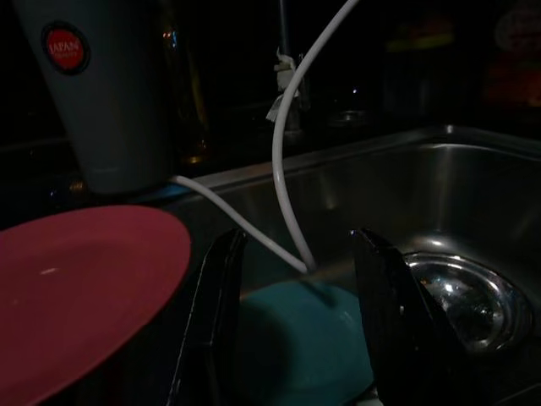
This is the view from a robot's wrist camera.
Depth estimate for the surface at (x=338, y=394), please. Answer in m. Around 0.361 m
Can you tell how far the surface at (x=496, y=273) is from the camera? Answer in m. Around 0.431 m
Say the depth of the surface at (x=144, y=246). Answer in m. Around 0.254 m
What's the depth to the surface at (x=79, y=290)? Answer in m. Around 0.227 m
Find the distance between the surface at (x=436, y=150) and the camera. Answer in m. Around 0.522 m
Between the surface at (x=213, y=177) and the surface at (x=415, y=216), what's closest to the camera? The surface at (x=213, y=177)
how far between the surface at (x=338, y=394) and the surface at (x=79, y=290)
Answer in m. Around 0.278 m
